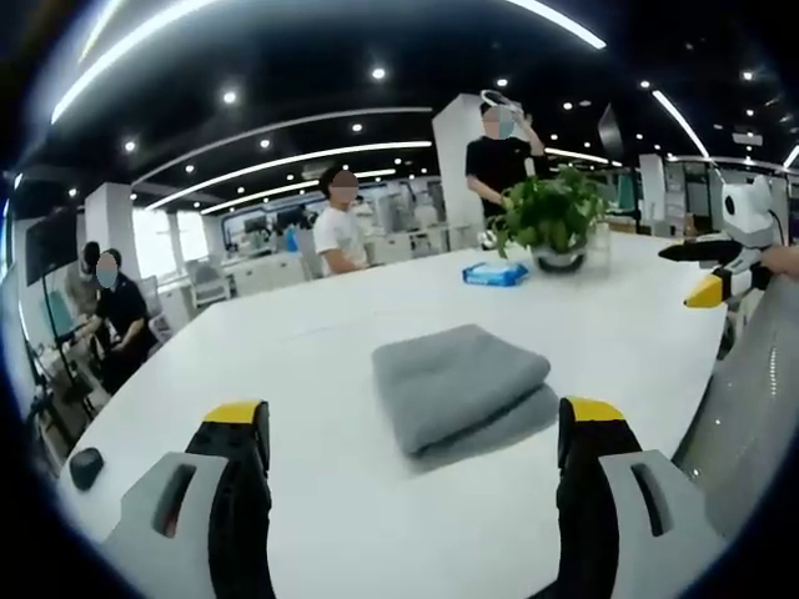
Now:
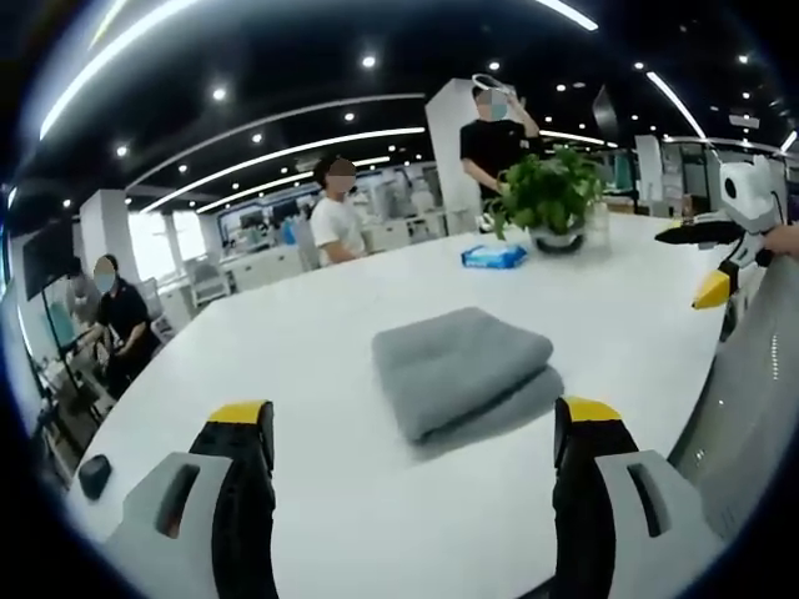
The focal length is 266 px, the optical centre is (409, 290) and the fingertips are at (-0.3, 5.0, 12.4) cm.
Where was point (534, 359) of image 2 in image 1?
[531, 377]
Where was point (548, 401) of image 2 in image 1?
[544, 418]
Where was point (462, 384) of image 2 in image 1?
[461, 400]
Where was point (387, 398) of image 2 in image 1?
[386, 411]
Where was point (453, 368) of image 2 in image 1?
[453, 384]
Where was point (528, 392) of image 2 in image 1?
[524, 410]
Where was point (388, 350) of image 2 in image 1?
[389, 363]
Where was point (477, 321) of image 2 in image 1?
[476, 338]
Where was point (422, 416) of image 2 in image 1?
[420, 430]
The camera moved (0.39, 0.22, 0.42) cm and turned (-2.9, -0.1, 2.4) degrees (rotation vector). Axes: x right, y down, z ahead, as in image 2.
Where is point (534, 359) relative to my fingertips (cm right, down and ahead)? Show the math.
In image 1: (531, 377)
Lens distortion: too large to triangulate
Estimated depth: about 24.9 cm
Right of the camera: about 13.0 cm
Down from the camera: about 7.1 cm
From the fingertips = (right, down, depth) - fingertips = (13.0, 7.1, 24.9) - (-0.3, 5.0, 12.4) = (13.3, 2.1, 12.5) cm
Between the fingers? no
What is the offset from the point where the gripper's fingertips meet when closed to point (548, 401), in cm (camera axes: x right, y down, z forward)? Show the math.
In image 1: (544, 418)
Lens distortion: too large to triangulate
Estimated depth: about 21.5 cm
Right of the camera: about 13.4 cm
Down from the camera: about 10.7 cm
From the fingertips = (right, down, depth) - fingertips = (13.4, 10.7, 21.5) - (-0.3, 5.0, 12.4) = (13.7, 5.7, 9.1) cm
Between the fingers? no
